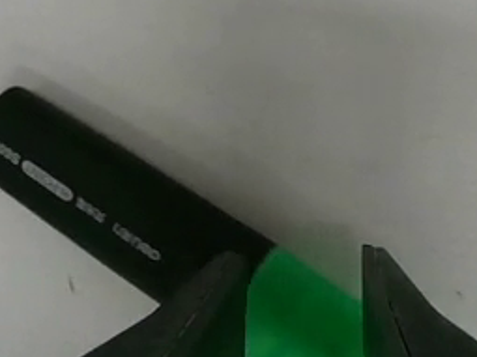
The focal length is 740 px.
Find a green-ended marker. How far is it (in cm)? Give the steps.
Pixel: (144, 225)
Edges: (145, 290), (205, 200)
Size in pixels = √((205 - 145)² + (290 - 200)²) = 108 px
Actual size ≈ 2.4 cm
Distance = focal length × actual size / size in pixels = 740 × 2.4 / 108 = 16.4 cm
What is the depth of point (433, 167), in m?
0.160
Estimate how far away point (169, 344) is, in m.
0.095
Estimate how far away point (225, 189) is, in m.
0.172
